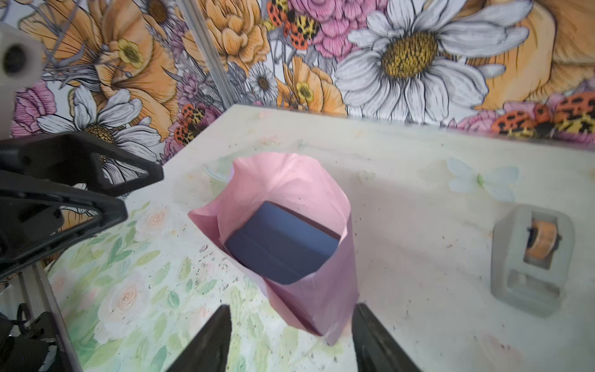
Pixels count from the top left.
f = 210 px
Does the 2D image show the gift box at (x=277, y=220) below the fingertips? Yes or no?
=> no
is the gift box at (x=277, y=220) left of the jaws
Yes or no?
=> yes
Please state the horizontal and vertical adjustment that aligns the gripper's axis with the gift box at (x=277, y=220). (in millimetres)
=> left 14 millimeters, down 46 millimeters
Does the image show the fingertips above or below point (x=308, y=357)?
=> above
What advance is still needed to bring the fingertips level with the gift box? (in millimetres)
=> 146 millimeters
